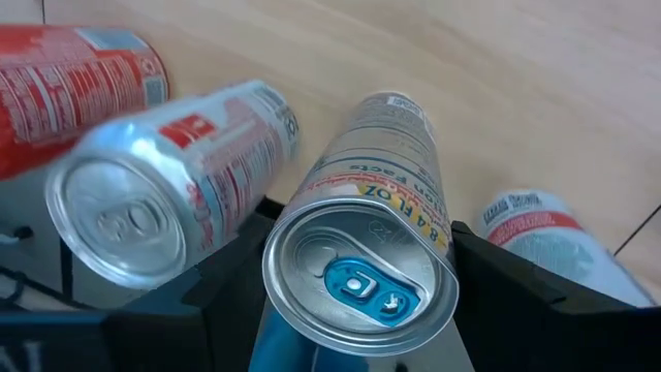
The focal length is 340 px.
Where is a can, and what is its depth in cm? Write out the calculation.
Location: (362, 283)
Endpoints: (268, 239), (447, 215)
Size in the image = √((447 - 268)² + (239 - 215)²) = 181 px
Real size ≈ 5.1 cm
Depth = focal length · real size / size in the image = 340 · 5.1 / 181 = 9.6 cm
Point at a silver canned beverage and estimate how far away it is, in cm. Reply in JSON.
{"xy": [157, 185], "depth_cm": 10.8}
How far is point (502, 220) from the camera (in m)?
0.186
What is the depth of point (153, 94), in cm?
20.7
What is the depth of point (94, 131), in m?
0.115
